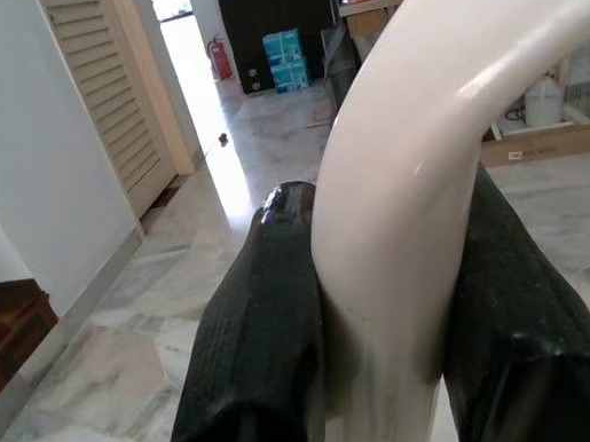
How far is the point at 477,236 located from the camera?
66 mm

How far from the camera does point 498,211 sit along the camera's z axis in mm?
72

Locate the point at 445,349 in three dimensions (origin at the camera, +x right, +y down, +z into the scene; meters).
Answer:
(0.022, 0.019, 0.069)

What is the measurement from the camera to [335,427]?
0.079 meters

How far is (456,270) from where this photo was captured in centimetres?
6.2

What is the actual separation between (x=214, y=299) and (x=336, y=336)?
0.058ft

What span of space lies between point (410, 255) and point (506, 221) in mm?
23

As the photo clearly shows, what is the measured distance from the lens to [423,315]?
6.3 cm

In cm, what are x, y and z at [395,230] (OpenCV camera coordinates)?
(1.2, 0.1, 5.5)

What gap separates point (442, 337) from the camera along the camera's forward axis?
0.218 feet

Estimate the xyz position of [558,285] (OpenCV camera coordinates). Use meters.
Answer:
(0.035, 0.008, 0.061)

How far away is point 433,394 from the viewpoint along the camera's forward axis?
0.078 metres

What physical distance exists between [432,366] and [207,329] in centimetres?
3.4

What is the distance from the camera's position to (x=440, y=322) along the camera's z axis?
0.065 m

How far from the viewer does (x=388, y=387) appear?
0.228 ft
